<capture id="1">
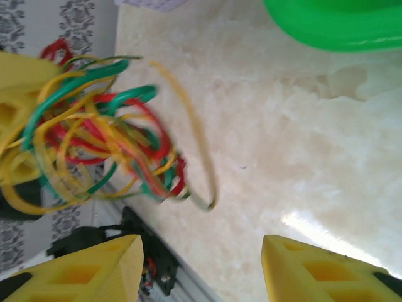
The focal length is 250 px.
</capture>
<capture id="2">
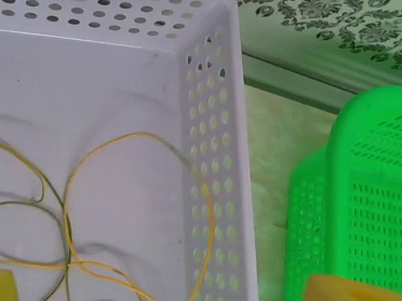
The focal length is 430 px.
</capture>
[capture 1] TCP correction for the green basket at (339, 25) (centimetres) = right: 6.4 and up: 7.7
